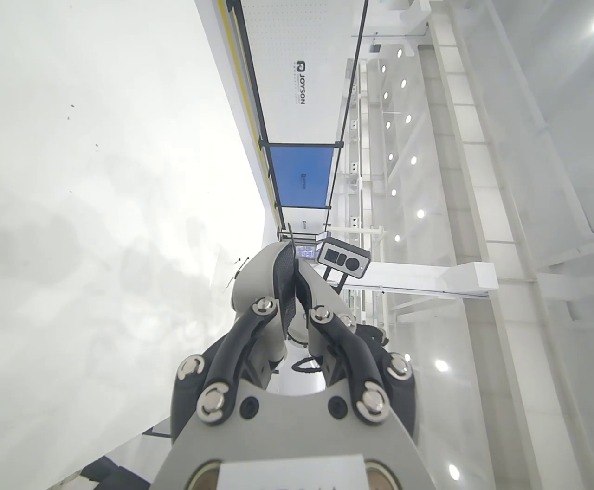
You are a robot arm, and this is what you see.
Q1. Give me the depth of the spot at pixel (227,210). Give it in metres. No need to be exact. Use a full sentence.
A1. Relative to the camera, the spot at pixel (227,210) sits at a depth of 0.48 m.

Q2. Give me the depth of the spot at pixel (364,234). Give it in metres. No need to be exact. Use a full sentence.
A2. Relative to the camera, the spot at pixel (364,234) sits at a depth of 5.59 m.

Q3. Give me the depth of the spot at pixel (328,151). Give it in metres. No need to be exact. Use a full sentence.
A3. Relative to the camera, the spot at pixel (328,151) sits at a depth of 2.53 m.

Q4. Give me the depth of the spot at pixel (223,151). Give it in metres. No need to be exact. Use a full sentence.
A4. Relative to the camera, the spot at pixel (223,151) sits at a depth of 0.44 m.

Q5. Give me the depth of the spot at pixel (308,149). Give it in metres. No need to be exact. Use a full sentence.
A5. Relative to the camera, the spot at pixel (308,149) sits at a depth of 2.52 m.

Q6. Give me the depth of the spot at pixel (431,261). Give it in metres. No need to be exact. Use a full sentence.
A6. Relative to the camera, the spot at pixel (431,261) sits at a depth of 3.92 m.

